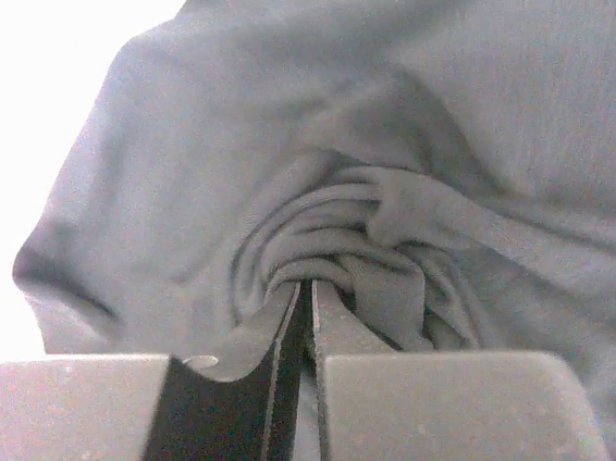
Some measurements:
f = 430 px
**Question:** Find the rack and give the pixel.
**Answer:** No rack in view, so I can't say.

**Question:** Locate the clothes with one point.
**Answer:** (408, 122)

